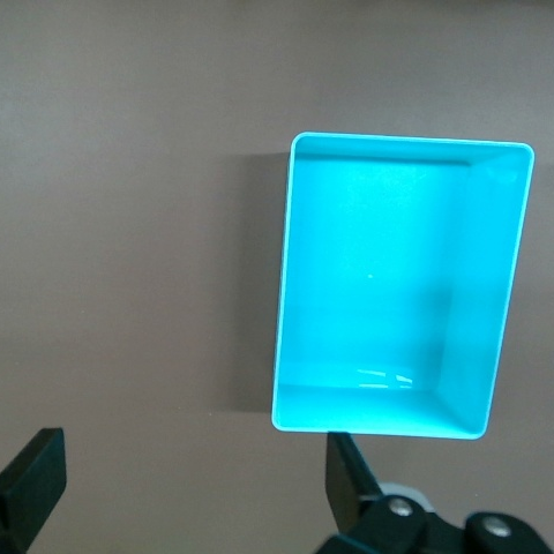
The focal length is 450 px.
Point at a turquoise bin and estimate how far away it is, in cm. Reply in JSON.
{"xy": [404, 225], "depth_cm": 55.2}
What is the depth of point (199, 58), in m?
0.523
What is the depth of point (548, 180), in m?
0.542
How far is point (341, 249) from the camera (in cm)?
55.8
